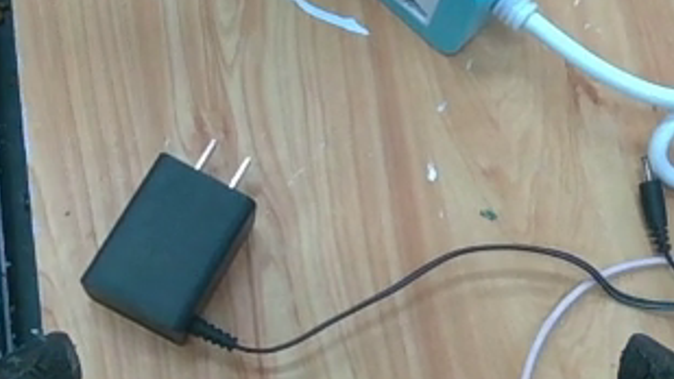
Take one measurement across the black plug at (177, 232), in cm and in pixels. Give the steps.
True span ≈ 5.1 cm
Endpoints: (132, 318), (209, 174)
Span in pixels = √((209 - 132)² + (318 - 174)²) = 163 px
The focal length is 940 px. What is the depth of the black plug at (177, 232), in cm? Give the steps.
Distance = focal length · true span / span in pixels = 940 · 5.1 / 163 = 29.4 cm
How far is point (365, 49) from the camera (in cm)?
34.6
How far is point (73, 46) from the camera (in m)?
0.33
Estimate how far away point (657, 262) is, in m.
0.34
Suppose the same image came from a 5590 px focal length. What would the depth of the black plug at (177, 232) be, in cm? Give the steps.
Distance = focal length · true span / span in pixels = 5590 · 5.1 / 163 = 174.9 cm
